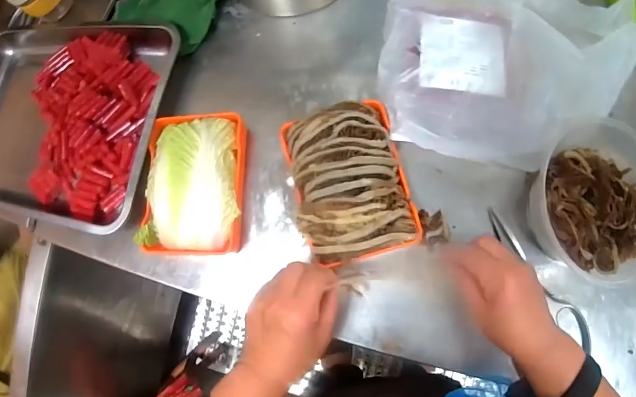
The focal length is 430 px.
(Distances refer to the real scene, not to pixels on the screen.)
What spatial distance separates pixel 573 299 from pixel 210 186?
43.8 cm

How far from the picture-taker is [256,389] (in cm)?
34.6

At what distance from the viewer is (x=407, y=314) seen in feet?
1.496

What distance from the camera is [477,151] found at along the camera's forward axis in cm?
44.3

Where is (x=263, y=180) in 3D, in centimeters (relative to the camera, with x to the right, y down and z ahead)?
(-6.4, -2.1, 50.6)

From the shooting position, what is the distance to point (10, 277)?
2.498 ft

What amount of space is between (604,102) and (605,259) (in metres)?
0.160

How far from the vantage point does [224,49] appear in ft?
1.807

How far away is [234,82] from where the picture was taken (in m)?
0.539

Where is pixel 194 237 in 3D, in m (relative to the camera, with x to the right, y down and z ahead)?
(-0.137, 0.041, 0.463)

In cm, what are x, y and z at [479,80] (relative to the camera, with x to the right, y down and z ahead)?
(17.9, -13.7, 44.8)

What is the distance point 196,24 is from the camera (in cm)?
52.8

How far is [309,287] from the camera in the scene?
36.6 centimetres

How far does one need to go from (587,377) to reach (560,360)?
3.3 cm

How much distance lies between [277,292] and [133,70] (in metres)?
0.372

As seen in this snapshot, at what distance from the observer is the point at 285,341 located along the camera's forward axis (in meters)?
0.354
